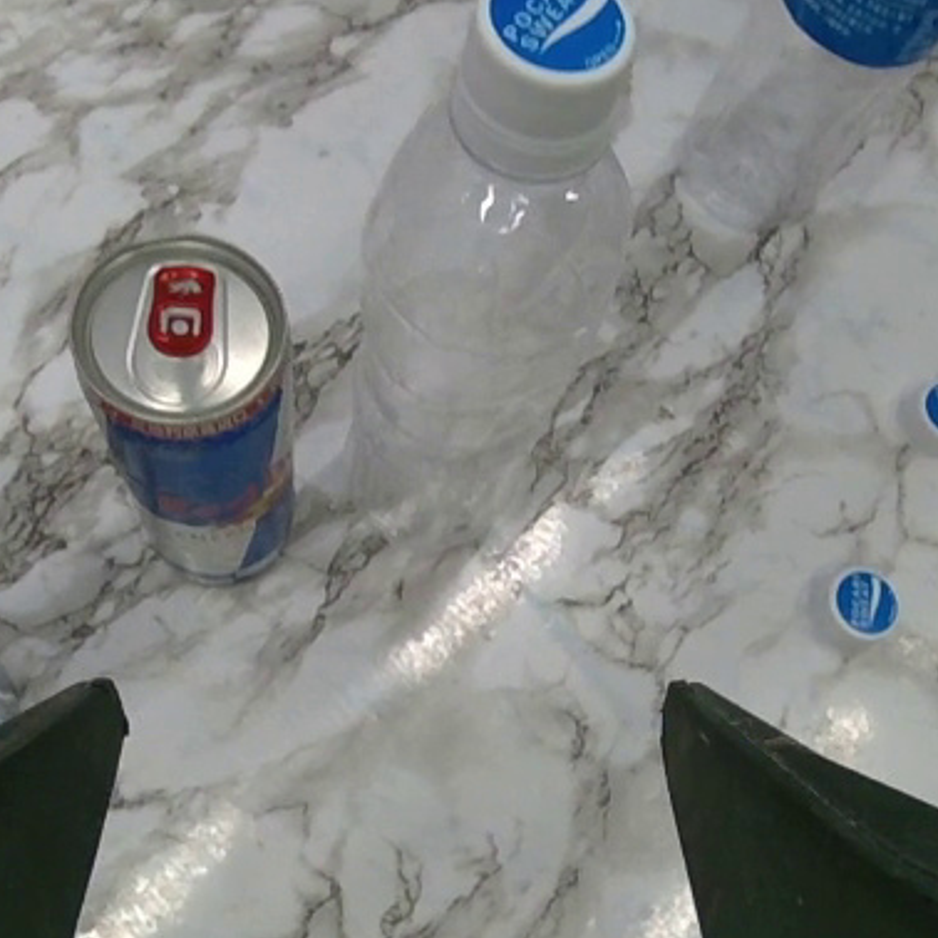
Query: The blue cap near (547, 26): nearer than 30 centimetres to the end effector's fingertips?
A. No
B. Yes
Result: B. Yes
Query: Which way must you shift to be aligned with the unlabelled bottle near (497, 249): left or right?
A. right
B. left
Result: A. right
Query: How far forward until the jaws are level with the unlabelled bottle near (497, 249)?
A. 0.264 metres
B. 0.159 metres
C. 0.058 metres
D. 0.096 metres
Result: D. 0.096 metres
